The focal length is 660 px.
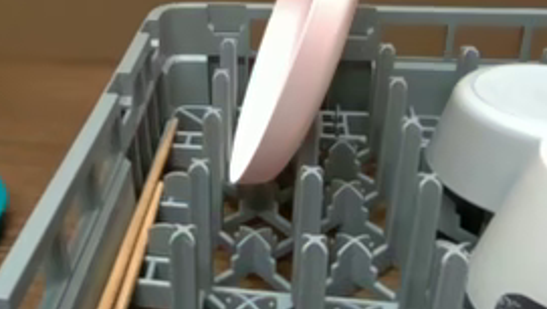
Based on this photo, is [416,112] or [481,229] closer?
[481,229]

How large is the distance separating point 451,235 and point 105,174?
206 mm

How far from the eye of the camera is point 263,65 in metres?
0.465

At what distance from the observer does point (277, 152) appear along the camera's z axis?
1.095 ft

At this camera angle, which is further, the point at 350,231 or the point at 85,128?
the point at 350,231

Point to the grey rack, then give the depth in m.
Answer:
(57, 293), 0.274 m

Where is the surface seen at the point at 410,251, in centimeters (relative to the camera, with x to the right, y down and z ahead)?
(6.2, 4.4, 32.3)

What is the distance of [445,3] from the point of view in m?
0.589

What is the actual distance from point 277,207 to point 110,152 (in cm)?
12.3

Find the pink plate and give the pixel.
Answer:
(297, 31)

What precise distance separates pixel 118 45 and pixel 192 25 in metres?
0.163

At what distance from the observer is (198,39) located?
502 millimetres

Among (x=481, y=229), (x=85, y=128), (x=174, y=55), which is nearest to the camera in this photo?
(x=85, y=128)

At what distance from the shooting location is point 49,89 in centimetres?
58.7

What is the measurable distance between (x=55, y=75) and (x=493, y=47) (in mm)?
388

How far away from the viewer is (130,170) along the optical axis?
1.231 feet

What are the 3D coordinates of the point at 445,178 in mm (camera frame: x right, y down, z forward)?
(93, 12, 385)

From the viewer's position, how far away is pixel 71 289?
11.10 inches

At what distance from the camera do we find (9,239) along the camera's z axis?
1.313 ft

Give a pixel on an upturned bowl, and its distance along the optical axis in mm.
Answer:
[529, 122], 351 mm
